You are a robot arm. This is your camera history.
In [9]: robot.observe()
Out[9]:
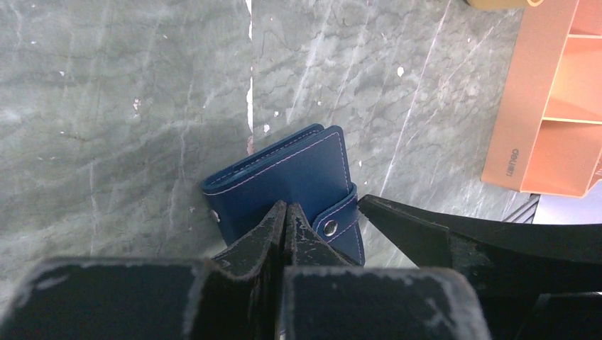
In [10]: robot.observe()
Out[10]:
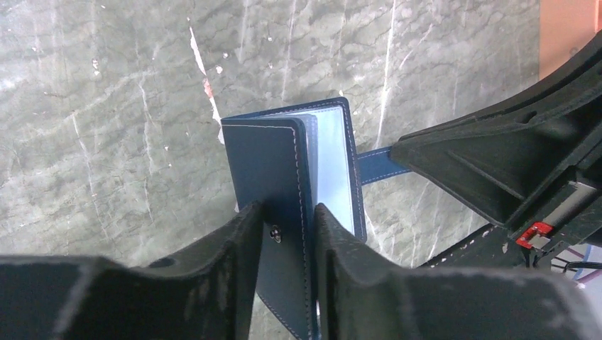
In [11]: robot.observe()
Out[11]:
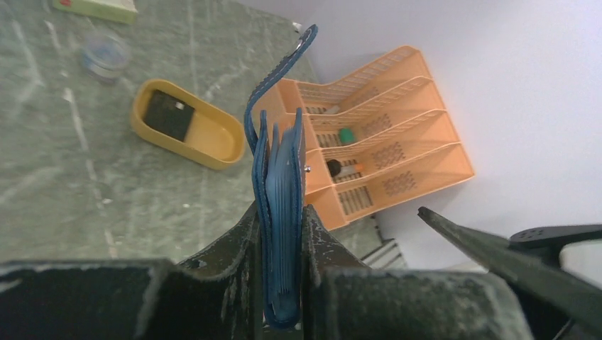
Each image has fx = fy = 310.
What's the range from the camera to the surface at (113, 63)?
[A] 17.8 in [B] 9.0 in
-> A
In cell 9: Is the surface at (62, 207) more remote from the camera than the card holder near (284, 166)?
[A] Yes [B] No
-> B
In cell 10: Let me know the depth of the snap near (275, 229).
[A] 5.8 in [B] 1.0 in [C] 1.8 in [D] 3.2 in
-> A
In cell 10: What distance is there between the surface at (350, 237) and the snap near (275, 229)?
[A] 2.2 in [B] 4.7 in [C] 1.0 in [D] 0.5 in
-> A
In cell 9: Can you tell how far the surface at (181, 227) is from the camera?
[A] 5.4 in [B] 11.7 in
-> A
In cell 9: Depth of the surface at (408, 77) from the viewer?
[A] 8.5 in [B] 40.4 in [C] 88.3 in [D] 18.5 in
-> A
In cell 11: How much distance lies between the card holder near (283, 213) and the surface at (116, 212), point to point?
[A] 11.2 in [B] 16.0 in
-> B
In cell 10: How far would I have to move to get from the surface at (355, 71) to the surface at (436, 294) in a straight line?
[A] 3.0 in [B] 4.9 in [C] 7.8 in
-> C
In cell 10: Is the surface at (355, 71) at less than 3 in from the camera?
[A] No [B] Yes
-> A
